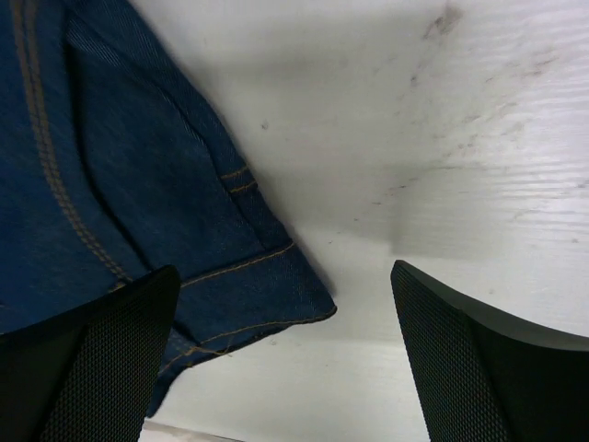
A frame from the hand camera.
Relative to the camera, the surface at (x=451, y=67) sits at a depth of 11.8 cm.
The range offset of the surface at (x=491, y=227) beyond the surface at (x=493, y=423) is 7.0 cm.
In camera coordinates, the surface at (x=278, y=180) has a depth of 15.5 cm.
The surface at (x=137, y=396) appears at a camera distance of 10.9 cm.
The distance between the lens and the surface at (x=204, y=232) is 17.3 cm.
